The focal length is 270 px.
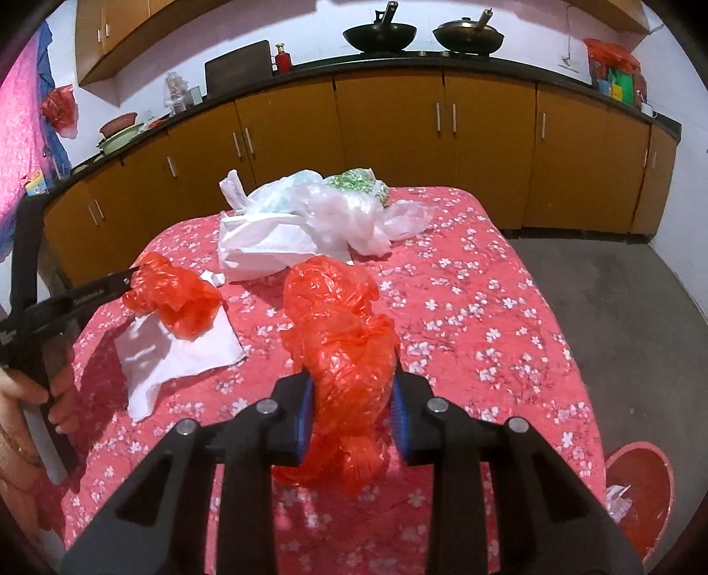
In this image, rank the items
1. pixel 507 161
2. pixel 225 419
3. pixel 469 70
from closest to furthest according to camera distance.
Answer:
pixel 225 419 < pixel 469 70 < pixel 507 161

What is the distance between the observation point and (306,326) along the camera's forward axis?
112 millimetres

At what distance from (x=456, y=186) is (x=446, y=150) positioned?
15.4 centimetres

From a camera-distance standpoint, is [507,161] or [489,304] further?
[507,161]

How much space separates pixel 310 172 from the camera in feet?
0.89

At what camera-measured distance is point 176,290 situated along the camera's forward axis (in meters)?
0.19

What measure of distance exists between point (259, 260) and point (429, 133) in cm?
86.2

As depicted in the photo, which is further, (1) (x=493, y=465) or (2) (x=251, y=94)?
(2) (x=251, y=94)

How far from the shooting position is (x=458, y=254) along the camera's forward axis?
0.25 m

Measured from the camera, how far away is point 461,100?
722 millimetres

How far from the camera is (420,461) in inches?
2.48

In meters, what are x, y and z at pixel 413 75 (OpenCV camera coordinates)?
(0.205, -0.717, 0.687)

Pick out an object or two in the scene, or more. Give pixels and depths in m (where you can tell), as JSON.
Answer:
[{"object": "crumpled red plastic bag", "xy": [340, 335], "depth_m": 0.105}, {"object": "sheet", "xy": [176, 358], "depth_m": 0.188}, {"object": "red bin", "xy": [641, 486]}]

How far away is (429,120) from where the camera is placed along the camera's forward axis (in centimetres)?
79.1

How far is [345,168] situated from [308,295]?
930 millimetres

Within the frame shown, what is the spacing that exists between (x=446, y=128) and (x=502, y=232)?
0.56 m

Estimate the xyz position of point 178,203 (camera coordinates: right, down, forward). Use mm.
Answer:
(-841, -412, 1073)

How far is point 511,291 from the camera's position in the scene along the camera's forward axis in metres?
0.20
